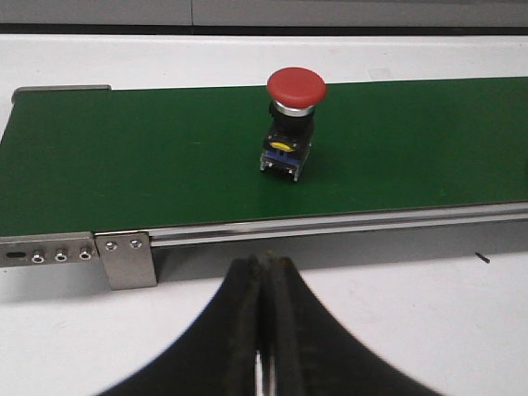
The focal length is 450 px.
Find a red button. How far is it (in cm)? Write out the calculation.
Pixel: (298, 88)
Edge pixels: (267, 87), (325, 87)
Size in pixels = 325 - 267 = 58 px
Physical size ~ 3.7 cm
Depth = focal length * physical size / size in pixels = 450 * 3.7 / 58 = 28.7 cm
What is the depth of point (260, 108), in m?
0.390
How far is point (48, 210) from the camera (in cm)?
30.4
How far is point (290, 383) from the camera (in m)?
0.070
